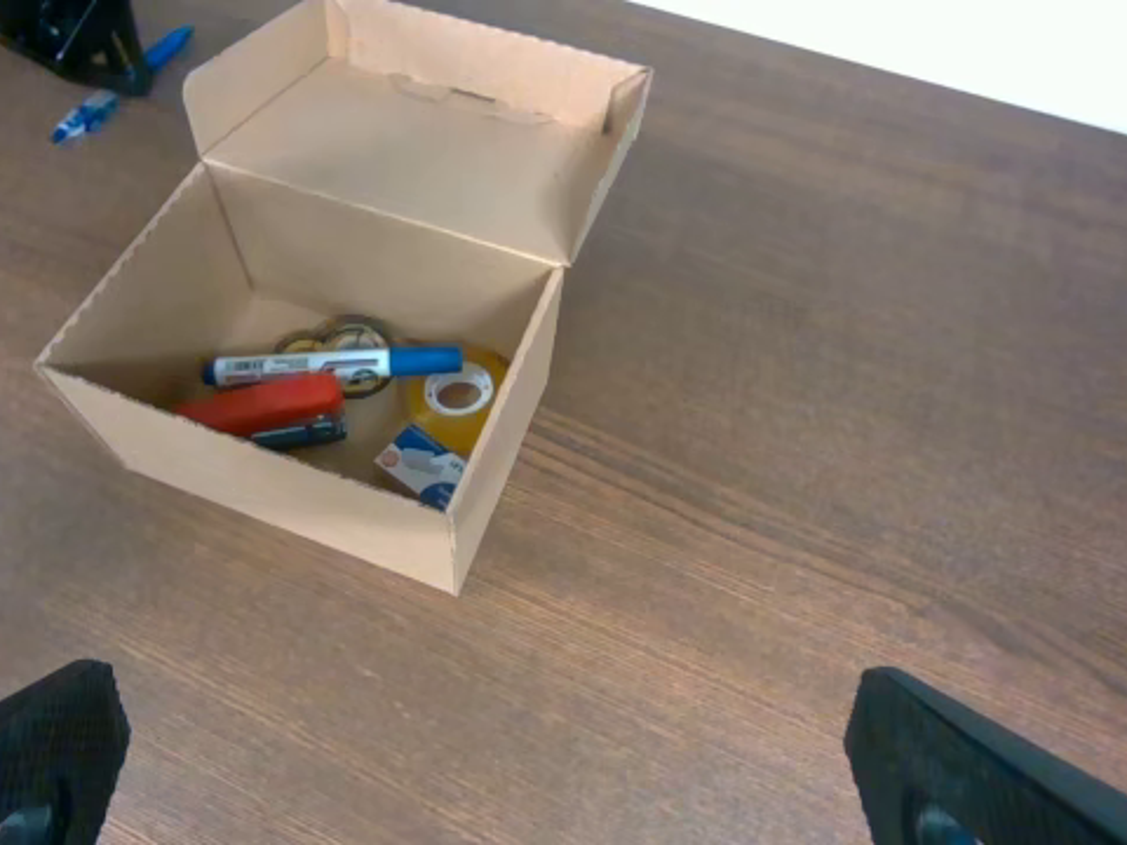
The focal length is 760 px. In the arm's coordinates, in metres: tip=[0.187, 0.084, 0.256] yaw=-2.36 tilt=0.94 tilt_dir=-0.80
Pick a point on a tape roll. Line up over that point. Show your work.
Tape roll: pixel (451, 400)
Where the gripper would land: (478, 806)
Gap right in the picture ≈ -0.017 m
Gap up in the picture ≈ 0.196 m
Picture right, in the arm's axes = (cos(yaw), sin(yaw)) = (cos(-2.36), sin(-2.36)) = (-0.710, -0.704)
Picture up, in the arm's axes = (-sin(yaw), cos(yaw)) = (0.704, -0.710)
Move = gap right × picture right + gap up × picture up = -0.017 × (-0.710, -0.704) + 0.196 × (0.704, -0.710) = (0.150, -0.127) m
Target = tip + move = (0.187, 0.084) + (0.150, -0.127) = (0.337, -0.043) m
Distance to move = √(0.150² + (-0.127)²) = 0.197 m
Lined up to begin with (within 0.02 m)? 0.197 ≥ 0.02, so no
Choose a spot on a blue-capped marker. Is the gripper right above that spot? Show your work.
Blue-capped marker: pixel (393, 362)
Where the gripper would land: (478, 806)
Gap right in the picture ≈ -0.048 m
Gap up in the picture ≈ 0.208 m
Picture right, in the arm's axes = (cos(yaw), sin(yaw)) = (cos(-2.36), sin(-2.36)) = (-0.710, -0.704)
Picture up, in the arm's axes = (-sin(yaw), cos(yaw)) = (0.704, -0.710)
Move = gap right × picture right + gap up × picture up = -0.048 × (-0.710, -0.704) + 0.208 × (0.704, -0.710) = (0.181, -0.114) m
Target = tip + move = (0.187, 0.084) + (0.181, -0.114) = (0.368, -0.030) m
Distance to move = √(0.181² + (-0.114)²) = 0.214 m
Lined up (within 0.02 m)? 0.214 ≥ 0.02, so no
